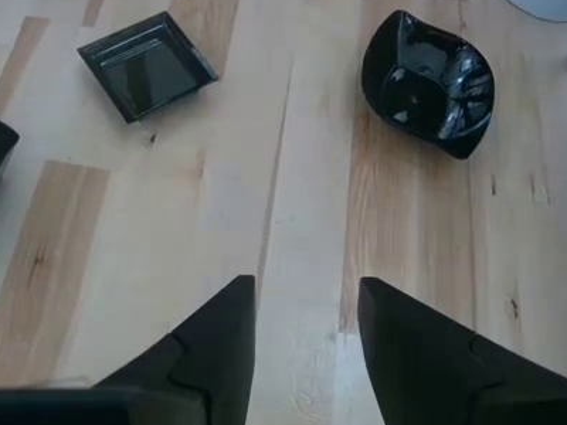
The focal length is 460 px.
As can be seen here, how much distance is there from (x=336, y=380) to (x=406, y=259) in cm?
8.0

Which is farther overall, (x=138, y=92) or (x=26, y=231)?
(x=138, y=92)

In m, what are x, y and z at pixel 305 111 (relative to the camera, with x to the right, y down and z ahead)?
(0.014, -0.065, 0.298)

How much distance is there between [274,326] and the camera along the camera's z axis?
24.2cm

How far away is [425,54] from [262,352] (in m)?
0.21

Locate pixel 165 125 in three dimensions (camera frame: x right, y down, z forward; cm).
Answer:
(-7.2, -5.3, 27.9)

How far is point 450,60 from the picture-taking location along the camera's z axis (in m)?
0.30

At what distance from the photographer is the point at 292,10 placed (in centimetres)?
32.9

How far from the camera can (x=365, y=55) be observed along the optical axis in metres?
0.29

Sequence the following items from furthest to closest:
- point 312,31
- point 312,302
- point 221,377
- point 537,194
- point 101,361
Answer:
point 312,31
point 537,194
point 312,302
point 101,361
point 221,377

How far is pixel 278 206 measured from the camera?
27.0 centimetres

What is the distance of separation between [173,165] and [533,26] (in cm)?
29.3

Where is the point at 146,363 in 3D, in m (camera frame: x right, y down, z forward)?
(-0.019, 0.021, 0.064)

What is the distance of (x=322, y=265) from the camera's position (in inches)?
10.20

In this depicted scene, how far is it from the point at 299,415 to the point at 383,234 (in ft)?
0.36

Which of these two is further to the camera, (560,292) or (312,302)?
(560,292)

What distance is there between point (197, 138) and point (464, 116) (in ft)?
0.53

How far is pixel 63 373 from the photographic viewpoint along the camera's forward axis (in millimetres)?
218

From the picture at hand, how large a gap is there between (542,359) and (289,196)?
0.548 feet

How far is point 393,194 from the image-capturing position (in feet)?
0.93

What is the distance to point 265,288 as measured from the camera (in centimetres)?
25.0

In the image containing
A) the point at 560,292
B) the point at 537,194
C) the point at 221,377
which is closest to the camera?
the point at 221,377

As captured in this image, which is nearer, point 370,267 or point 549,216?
point 370,267
